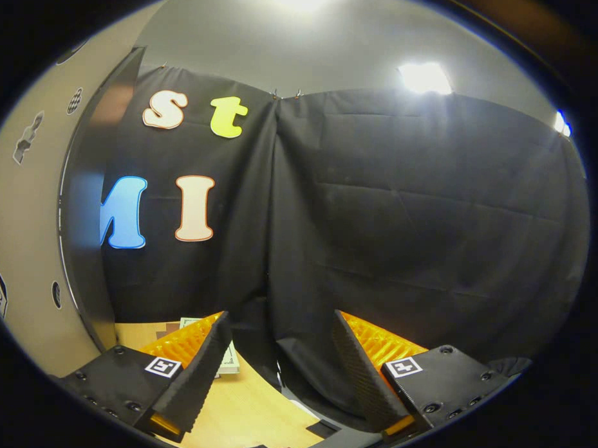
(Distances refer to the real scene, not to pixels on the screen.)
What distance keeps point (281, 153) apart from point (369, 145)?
0.403m

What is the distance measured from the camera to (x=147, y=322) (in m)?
0.604

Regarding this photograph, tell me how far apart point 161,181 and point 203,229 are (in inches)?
11.40

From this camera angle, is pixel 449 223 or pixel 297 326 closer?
pixel 449 223

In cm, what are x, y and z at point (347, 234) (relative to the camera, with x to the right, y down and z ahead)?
(17.8, 4.2, 73.7)

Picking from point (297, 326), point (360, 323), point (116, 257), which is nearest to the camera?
point (360, 323)

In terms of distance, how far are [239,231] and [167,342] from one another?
818mm

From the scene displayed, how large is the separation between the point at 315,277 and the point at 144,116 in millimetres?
1030

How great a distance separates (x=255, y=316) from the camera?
0.888 meters

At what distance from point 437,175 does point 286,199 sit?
609mm

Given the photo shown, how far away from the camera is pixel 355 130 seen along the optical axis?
0.747m

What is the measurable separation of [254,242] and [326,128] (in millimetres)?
662

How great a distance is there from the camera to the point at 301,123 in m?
0.868

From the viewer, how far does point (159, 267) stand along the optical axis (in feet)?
2.192

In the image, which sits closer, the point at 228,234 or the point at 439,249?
the point at 439,249

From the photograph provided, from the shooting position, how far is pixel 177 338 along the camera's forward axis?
8.9 centimetres

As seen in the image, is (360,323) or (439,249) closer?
(360,323)

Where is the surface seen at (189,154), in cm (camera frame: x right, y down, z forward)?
(-45.1, -33.6, 72.6)

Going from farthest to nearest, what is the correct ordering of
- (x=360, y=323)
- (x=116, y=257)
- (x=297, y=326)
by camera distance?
(x=297, y=326)
(x=116, y=257)
(x=360, y=323)

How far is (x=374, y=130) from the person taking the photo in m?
0.709

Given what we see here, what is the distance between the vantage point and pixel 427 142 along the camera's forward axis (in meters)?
0.604

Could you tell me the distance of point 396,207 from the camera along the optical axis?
65.6 centimetres

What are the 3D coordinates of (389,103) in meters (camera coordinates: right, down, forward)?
(0.399, -0.586, 0.680)
